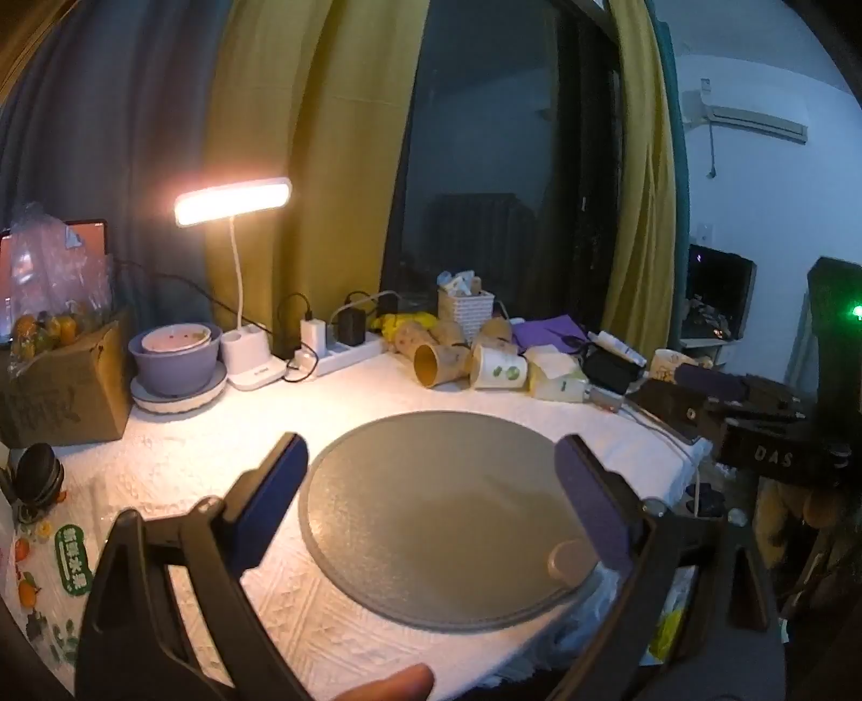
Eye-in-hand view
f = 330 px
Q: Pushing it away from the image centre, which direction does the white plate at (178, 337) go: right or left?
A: left
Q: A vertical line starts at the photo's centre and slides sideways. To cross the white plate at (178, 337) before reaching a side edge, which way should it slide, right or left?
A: left
